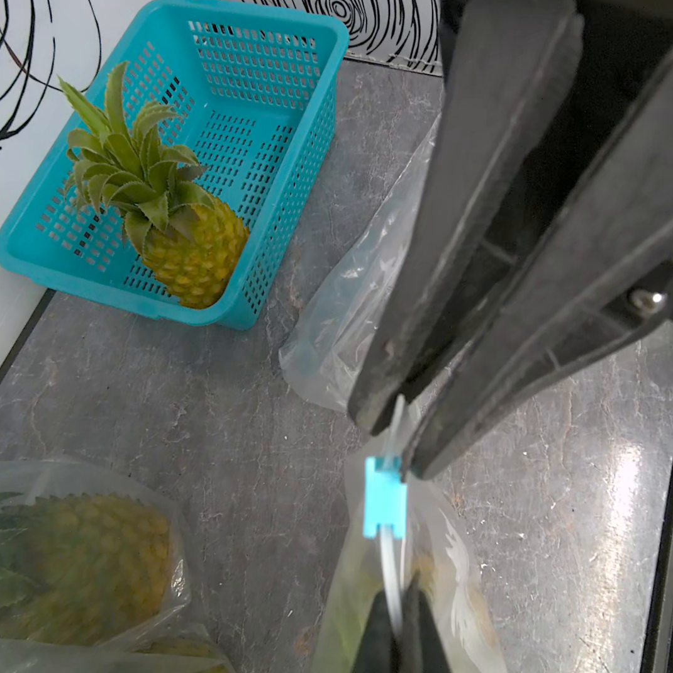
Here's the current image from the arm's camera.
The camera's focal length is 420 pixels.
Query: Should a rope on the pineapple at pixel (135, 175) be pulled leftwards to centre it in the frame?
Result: no
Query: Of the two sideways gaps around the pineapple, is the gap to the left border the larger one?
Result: no
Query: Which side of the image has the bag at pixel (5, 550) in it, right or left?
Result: left
